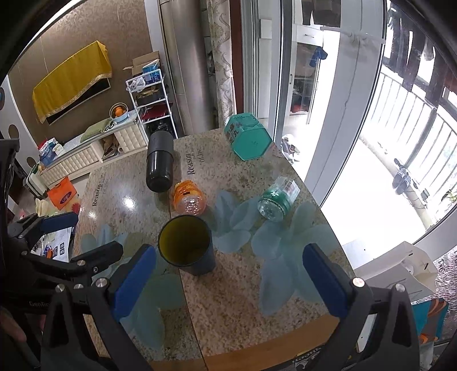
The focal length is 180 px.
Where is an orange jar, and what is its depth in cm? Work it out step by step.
Pixel: (189, 200)
Edge pixels: (173, 196), (205, 198)
Apparent size = √((205 - 173)² + (198 - 196)²) = 32 px
Actual size ≈ 6.4 cm
Depth = focal length × actual size / apparent size = 180 × 6.4 / 32 = 36.0 cm
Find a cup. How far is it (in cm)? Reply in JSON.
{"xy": [184, 244], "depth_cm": 28.9}
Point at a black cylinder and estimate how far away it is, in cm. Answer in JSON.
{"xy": [159, 161], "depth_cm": 39.5}
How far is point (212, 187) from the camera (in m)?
0.422
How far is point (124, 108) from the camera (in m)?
1.396
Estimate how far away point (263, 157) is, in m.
0.475
